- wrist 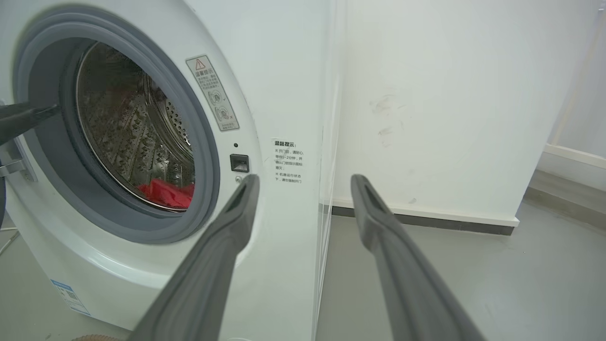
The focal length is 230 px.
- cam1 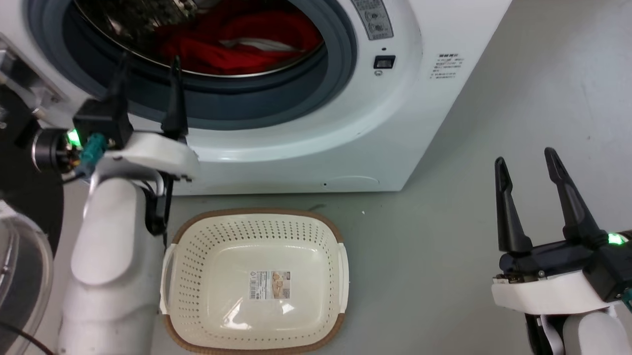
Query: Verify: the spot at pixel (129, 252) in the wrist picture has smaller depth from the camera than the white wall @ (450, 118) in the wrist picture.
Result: Yes
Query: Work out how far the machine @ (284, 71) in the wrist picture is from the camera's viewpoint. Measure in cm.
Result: 20.8
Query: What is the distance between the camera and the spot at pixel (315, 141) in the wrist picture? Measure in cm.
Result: 23.0
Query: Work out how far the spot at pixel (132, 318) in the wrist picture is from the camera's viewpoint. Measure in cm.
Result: 48.9
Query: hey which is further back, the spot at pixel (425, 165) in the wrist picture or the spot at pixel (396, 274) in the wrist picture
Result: spot at pixel (425, 165) in the wrist picture
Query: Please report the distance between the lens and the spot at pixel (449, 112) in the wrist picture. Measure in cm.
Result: 74.7
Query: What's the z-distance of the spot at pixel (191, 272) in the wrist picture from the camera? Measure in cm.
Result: 6.5
